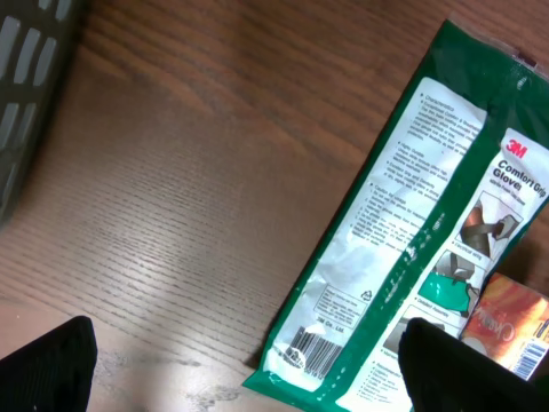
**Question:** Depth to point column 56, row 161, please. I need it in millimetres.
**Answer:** Approx. 245 millimetres

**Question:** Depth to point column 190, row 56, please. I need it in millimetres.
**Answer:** Approx. 242 millimetres

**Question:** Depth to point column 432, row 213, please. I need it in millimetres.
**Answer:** Approx. 269 millimetres

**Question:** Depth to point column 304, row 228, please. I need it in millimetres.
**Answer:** Approx. 275 millimetres

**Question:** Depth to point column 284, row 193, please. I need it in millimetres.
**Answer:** Approx. 268 millimetres

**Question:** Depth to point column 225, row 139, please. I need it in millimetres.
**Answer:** Approx. 256 millimetres

